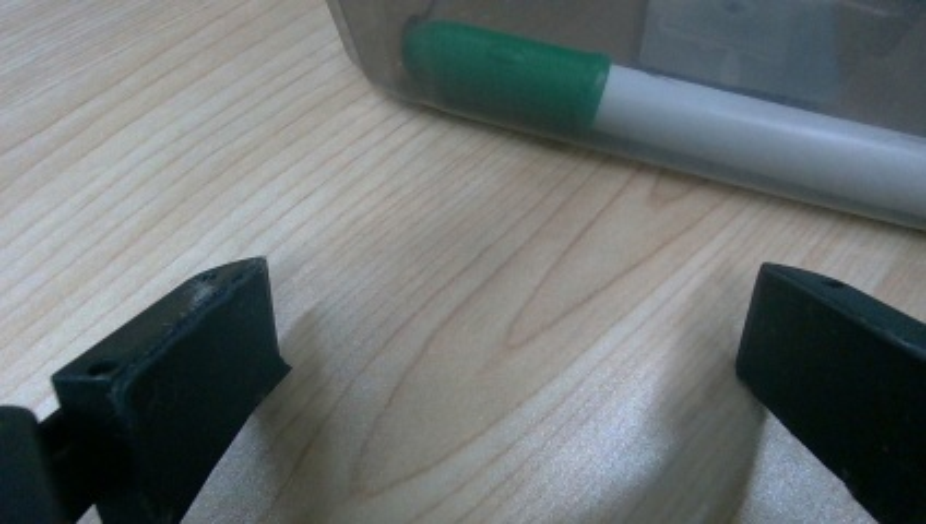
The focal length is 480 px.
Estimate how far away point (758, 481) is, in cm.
9.1
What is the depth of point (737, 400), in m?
0.10
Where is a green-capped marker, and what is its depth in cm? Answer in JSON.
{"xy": [507, 77], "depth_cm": 10.6}
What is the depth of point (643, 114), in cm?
10.4
